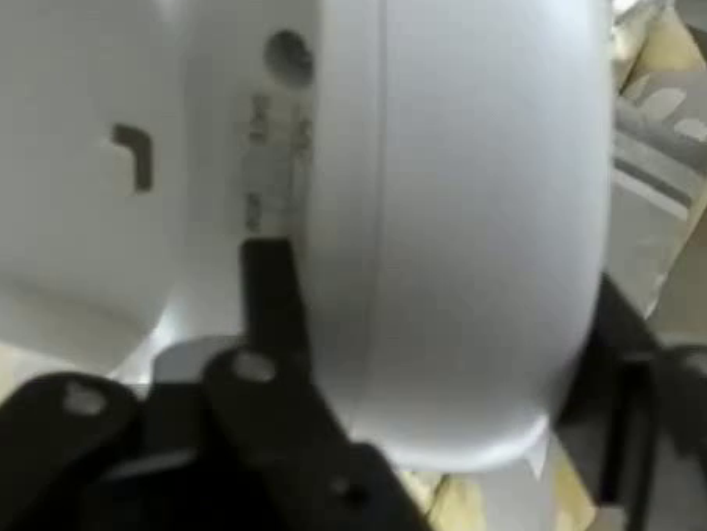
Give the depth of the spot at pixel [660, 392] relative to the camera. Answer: About 12.8 cm.
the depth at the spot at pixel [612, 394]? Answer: About 14.0 cm.
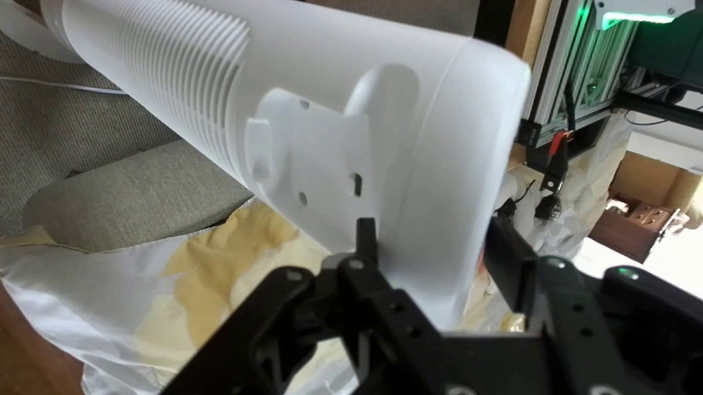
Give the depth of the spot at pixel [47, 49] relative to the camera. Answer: About 78.2 cm.
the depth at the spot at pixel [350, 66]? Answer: About 15.4 cm.
